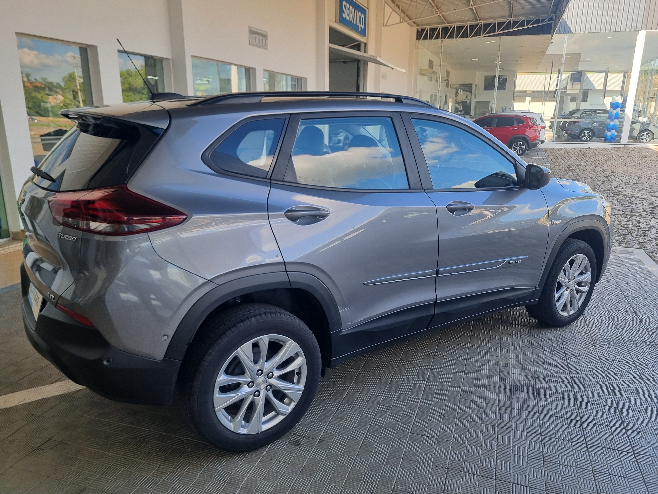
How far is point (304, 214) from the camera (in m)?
2.134
